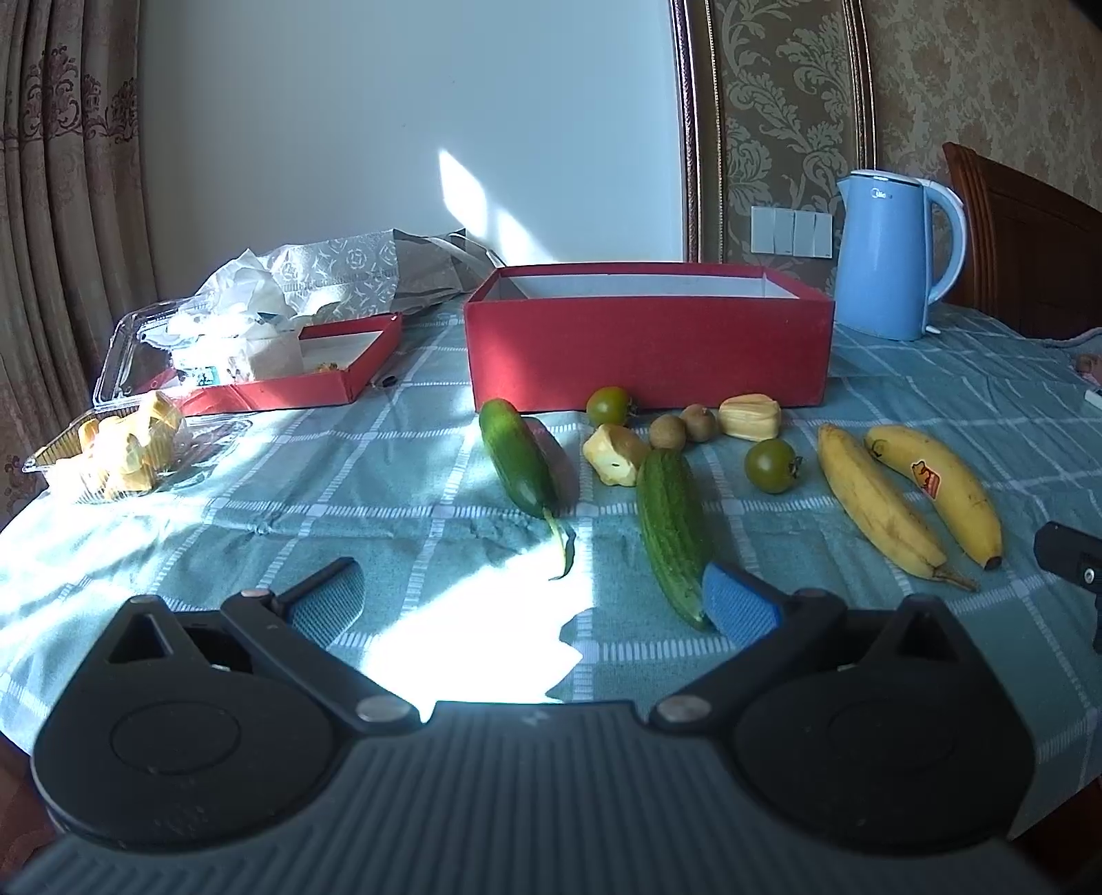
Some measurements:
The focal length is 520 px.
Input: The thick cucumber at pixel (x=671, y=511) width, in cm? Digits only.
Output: 3.2
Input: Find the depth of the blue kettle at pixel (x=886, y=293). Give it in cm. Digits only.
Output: 55.9
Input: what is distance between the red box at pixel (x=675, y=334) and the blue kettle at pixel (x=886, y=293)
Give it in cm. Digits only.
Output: 42.4
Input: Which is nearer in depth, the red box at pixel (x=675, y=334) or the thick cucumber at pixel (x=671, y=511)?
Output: thick cucumber
